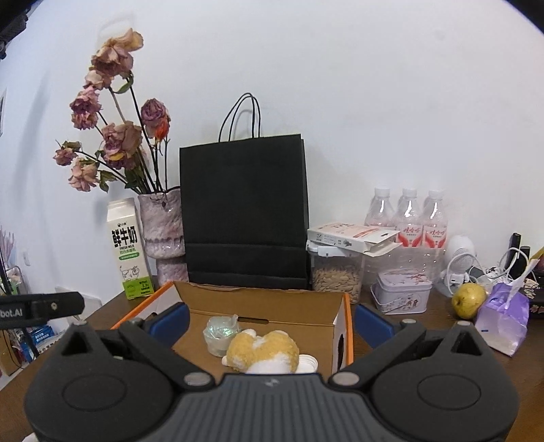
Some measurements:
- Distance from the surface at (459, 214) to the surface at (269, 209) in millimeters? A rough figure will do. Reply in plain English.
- Looks like 441 millimeters.
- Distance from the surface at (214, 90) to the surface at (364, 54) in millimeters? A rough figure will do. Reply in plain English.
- Looks like 359 millimeters.
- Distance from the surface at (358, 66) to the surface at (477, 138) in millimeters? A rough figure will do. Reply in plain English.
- Looks like 320 millimeters.
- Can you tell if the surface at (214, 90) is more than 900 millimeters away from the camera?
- No.
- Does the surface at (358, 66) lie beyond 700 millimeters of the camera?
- No.
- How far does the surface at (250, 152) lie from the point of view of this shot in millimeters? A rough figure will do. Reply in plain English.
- Somewhere near 432 millimeters.
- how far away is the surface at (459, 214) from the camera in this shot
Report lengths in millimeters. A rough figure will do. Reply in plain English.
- About 470 millimeters from the camera.
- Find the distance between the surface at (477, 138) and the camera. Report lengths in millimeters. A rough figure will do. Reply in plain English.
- Depth: 403 millimeters.
